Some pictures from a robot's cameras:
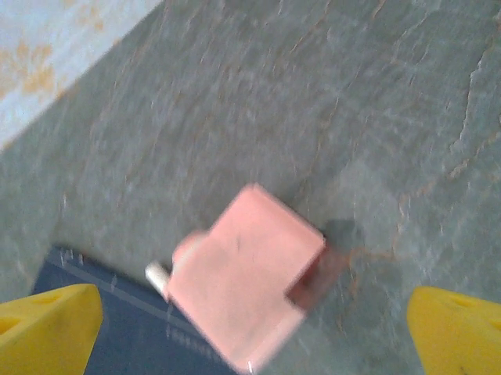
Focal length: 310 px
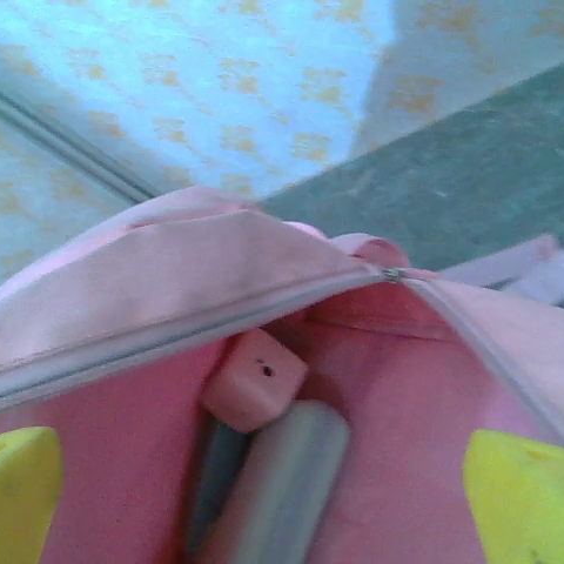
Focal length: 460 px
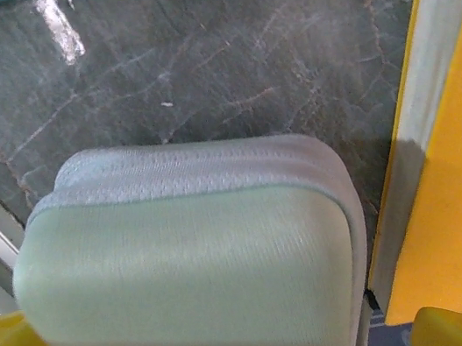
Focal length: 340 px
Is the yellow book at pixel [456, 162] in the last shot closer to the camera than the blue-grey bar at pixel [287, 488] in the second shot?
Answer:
Yes
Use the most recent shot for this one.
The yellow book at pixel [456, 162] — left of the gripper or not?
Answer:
No
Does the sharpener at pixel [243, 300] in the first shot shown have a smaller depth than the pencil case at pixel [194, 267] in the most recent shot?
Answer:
No
